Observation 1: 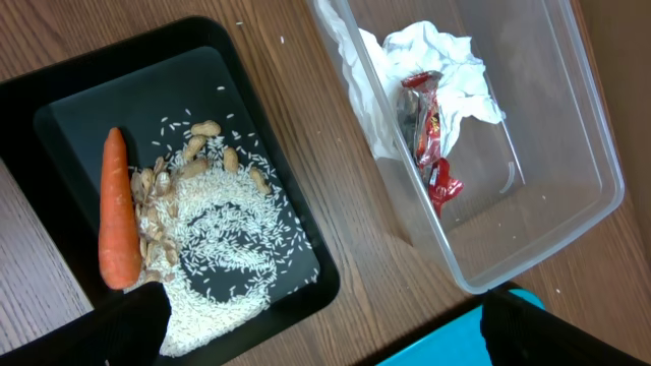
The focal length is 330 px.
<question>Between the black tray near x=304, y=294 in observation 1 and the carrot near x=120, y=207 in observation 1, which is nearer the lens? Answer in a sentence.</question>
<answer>Comparing the carrot near x=120, y=207 in observation 1 with the black tray near x=304, y=294 in observation 1, the nearer to the camera is the carrot.</answer>
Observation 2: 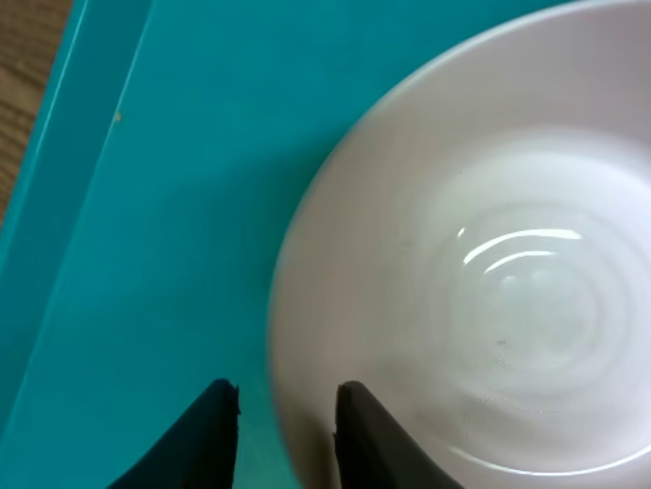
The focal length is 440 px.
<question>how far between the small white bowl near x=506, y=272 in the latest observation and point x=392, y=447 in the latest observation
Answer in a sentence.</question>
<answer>The actual distance between the small white bowl near x=506, y=272 in the latest observation and point x=392, y=447 in the latest observation is close to 7.7 centimeters.</answer>
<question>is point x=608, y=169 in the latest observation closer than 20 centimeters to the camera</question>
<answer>Yes</answer>
